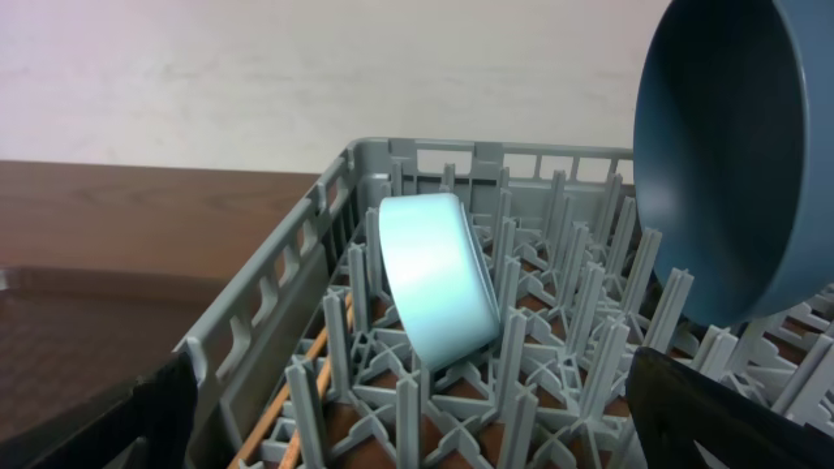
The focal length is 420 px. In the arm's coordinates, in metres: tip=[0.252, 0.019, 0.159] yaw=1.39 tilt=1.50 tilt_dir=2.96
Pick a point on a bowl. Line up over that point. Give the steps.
Bowl: pixel (437, 282)
Where the gripper would land: below the image
Error right in the image ≈ 0.011 m
Error up in the image ≈ 0.123 m
Image right, in the arm's axes = (cos(yaw), sin(yaw)) = (cos(1.39), sin(1.39)) = (0.180, 0.984)
Image up, in the arm's axes = (-sin(yaw), cos(yaw)) = (-0.984, 0.180)
Move = error right * image right + error up * image up = 0.011 * (0.180, 0.984) + 0.123 * (-0.984, 0.180) = (-0.119, 0.033) m
Target = tip + move = (0.252, 0.019) + (-0.119, 0.033) = (0.133, 0.052) m
Distance to move = sqrt((-0.119)^2 + 0.033^2) = 0.123 m
Lined up already (within 0.02 m)? 0.123 >= 0.02, so no
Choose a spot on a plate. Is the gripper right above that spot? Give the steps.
Plate: pixel (736, 143)
Where the gripper would land: below the image
Error right in the image ≈ 0.213 m
Error up in the image ≈ 0.206 m
Image right, in the arm's axes = (cos(yaw), sin(yaw)) = (cos(1.39), sin(1.39)) = (0.180, 0.984)
Image up, in the arm's axes = (-sin(yaw), cos(yaw)) = (-0.984, 0.180)
Move = error right * image right + error up * image up = 0.213 * (0.180, 0.984) + 0.206 * (-0.984, 0.180) = (-0.164, 0.247) m
Target = tip + move = (0.252, 0.019) + (-0.164, 0.247) = (0.088, 0.266) m
Distance to move = sqrt((-0.164)^2 + 0.247^2) = 0.296 m
Lined up (within 0.02 m)? 0.296 >= 0.02, so no
